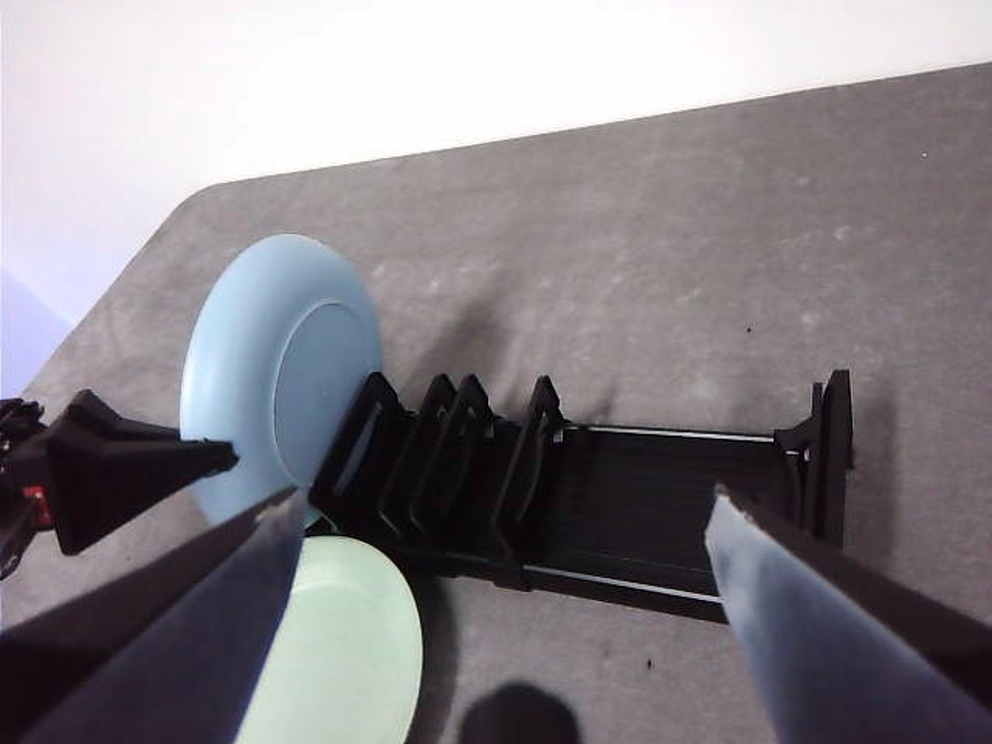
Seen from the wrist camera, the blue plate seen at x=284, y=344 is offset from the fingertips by 12.6 centimetres left.
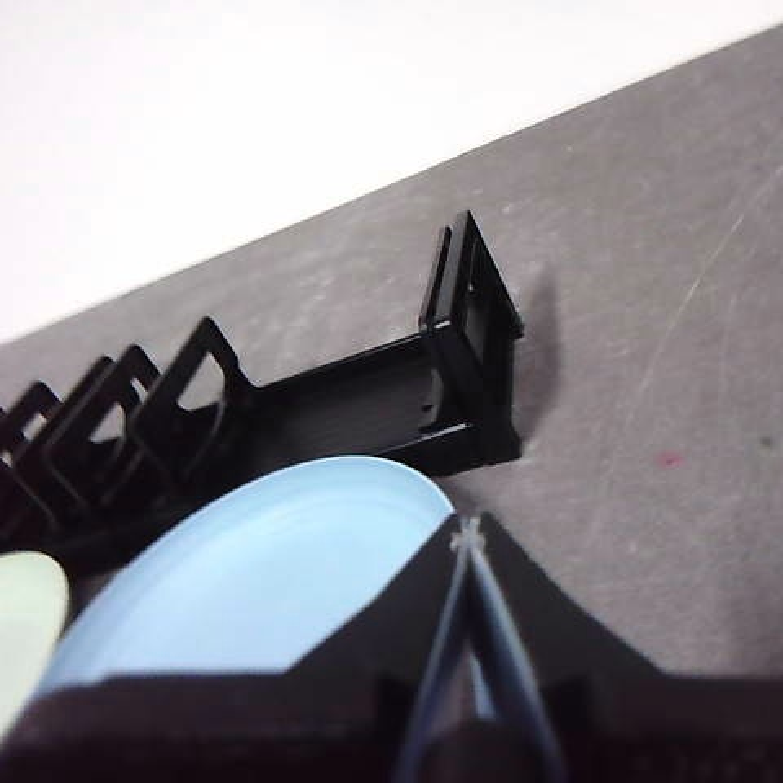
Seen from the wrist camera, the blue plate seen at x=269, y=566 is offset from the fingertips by 8.9 centimetres left.
